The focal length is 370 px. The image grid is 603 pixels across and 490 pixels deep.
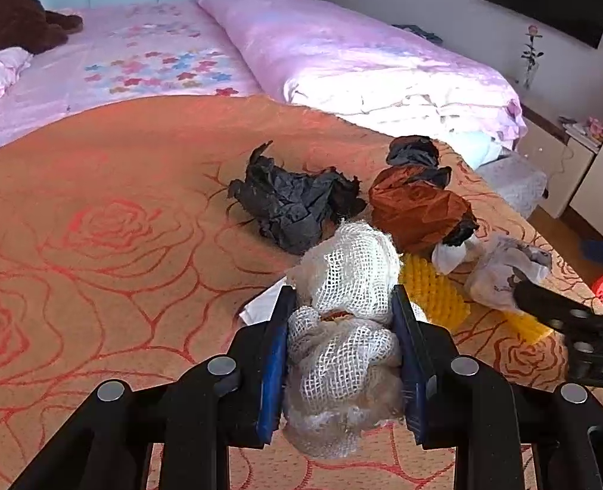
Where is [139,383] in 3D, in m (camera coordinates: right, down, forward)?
(-0.086, 0.074, 0.171)

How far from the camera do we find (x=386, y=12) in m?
2.668

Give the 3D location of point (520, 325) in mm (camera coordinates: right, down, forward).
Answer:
(154, 62, 226)

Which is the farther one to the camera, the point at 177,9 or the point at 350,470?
the point at 177,9

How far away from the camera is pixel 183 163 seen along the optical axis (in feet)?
1.060

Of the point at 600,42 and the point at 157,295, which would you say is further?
the point at 600,42

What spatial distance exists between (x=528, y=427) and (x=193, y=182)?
294 mm

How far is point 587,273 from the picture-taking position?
118.2cm

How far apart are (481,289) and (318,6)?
155.8 cm

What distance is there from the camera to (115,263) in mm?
225

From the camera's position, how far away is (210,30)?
121.4 centimetres

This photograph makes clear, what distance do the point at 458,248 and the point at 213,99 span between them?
0.374 m

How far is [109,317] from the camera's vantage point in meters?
0.196

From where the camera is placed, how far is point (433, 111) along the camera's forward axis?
82.6 centimetres

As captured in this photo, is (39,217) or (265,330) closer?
(265,330)

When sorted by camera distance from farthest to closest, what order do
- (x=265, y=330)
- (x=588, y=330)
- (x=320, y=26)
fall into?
(x=320, y=26) → (x=588, y=330) → (x=265, y=330)

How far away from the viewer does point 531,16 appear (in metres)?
1.494

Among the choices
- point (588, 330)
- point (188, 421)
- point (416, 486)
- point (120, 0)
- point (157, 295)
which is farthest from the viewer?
point (120, 0)

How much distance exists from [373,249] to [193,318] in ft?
0.444

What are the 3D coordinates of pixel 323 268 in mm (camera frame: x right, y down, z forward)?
(7, 7, 108)

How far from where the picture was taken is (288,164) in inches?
13.61

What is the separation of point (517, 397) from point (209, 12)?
1.821m

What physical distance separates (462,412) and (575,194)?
1777mm
